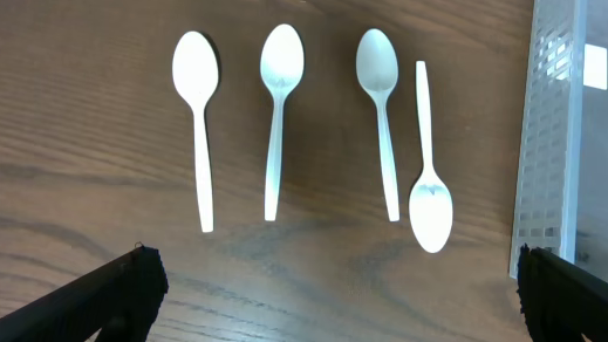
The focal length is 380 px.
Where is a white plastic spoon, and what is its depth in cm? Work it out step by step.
Location: (195, 59)
Edge pixels: (191, 31), (208, 231)
Apparent size = √((208 − 191)² + (231 − 31)²) = 201 px
True size ≈ 17.1 cm
Distance = focal length × true size ÷ apparent size = 380 × 17.1 ÷ 201 = 32.3 cm
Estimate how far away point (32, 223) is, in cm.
29.0
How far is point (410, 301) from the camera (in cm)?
30.2
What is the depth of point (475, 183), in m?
0.330
